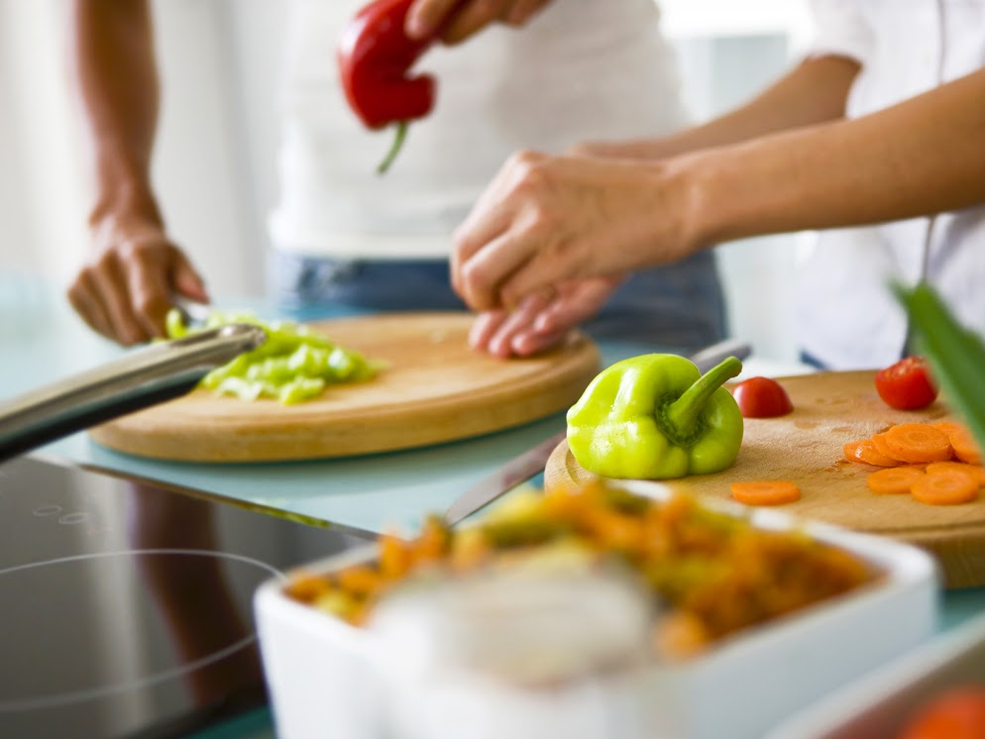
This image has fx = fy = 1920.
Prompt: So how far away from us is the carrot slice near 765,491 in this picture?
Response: roughly 97.0 cm

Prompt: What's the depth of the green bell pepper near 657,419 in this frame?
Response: roughly 103.1 cm

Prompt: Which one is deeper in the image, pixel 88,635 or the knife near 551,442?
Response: the knife near 551,442

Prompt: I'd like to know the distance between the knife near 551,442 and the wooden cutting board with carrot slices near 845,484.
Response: roughly 20.2 cm

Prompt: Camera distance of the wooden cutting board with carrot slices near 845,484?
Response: roughly 98.9 cm

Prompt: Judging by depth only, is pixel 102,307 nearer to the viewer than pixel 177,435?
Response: no

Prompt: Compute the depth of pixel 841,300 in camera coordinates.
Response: roughly 142.8 cm

